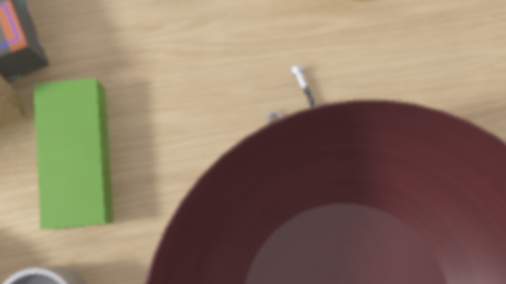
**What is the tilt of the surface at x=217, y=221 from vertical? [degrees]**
around 37 degrees

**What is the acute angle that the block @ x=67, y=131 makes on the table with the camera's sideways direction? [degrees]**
around 84 degrees

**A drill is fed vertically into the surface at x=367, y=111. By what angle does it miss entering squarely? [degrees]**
around 84 degrees

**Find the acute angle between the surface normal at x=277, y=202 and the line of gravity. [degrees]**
around 38 degrees

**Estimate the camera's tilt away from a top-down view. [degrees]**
around 8 degrees

